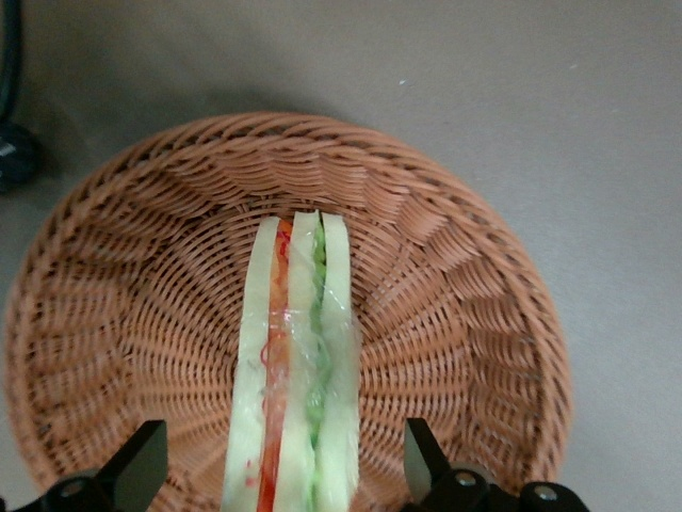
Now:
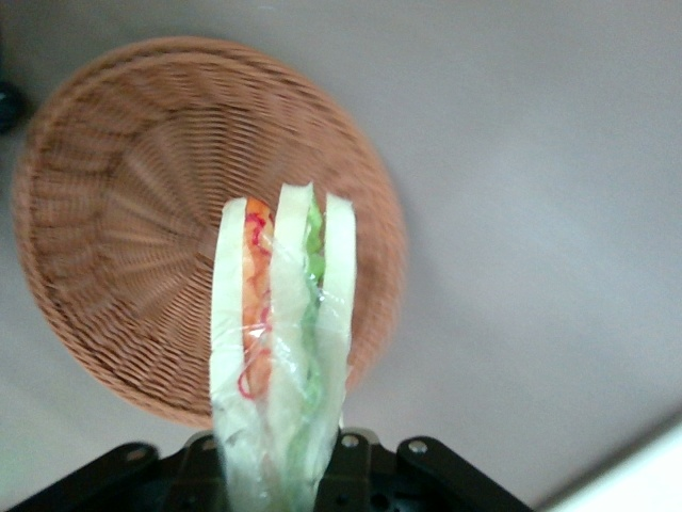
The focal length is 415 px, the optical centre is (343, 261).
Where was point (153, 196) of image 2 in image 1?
[200, 298]
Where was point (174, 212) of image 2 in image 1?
[224, 320]
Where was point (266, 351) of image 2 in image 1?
moved
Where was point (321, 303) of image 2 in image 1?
moved
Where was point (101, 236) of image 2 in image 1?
[121, 345]
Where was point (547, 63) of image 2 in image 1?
out of view
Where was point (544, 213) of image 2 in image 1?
out of view
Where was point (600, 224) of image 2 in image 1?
out of view
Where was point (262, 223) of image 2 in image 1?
moved
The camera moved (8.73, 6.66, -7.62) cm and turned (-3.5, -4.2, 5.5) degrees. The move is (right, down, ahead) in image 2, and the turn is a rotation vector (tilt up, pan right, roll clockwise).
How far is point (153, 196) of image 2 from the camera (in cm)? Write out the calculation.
In image 1: (200, 298)
Lens distortion: small
With the camera's turn undone = (200, 298) rotated by (3.5, 4.2, -5.5) degrees = (237, 284)
Disparity in y = 284 − 196 = 88 px
Pixels from centre = 284 − 261 = 23 px
Depth = (focal length × move down − pixels from centre × move ahead) ÷ disparity = (415 × 6.66 − 23 × (-7.62)) ÷ 88 = (2763.9 − (-175.26)) ÷ 88 = 2939.16 ÷ 88 = 33.4 cm
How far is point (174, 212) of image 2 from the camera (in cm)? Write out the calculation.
In image 1: (224, 320)
Lens distortion: small
With the camera's turn undone = (224, 320) rotated by (3.5, 4.2, -5.5) degrees = (262, 303)
Disparity in y = 303 − 212 = 91 px
Pixels from centre = 303 − 261 = 42 px
Depth = (focal length × move down − pixels from centre × move ahead) ÷ disparity = (415 × 6.66 − 42 × (-7.62)) ÷ 91 = (2763.9 − (-320.04)) ÷ 91 = 3083.94 ÷ 91 = 33.9 cm
